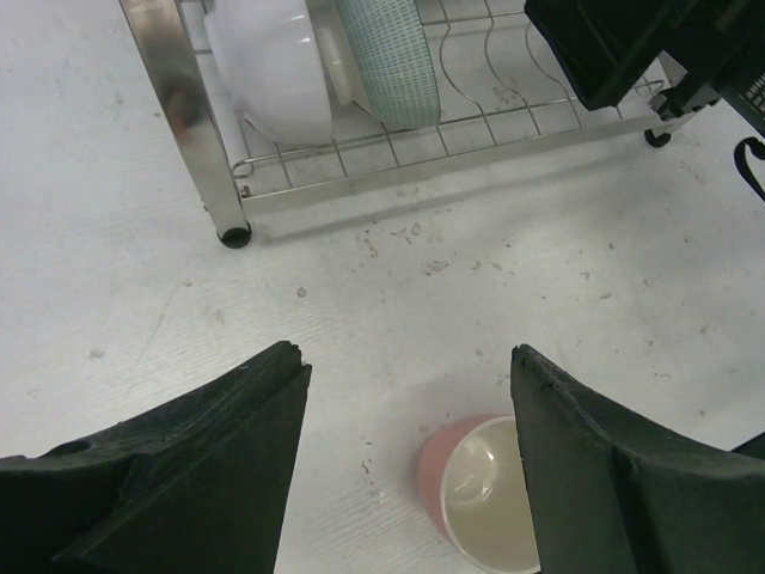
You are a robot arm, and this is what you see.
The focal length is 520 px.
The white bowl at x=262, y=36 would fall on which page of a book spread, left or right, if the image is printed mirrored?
right
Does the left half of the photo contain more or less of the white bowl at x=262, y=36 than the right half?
more
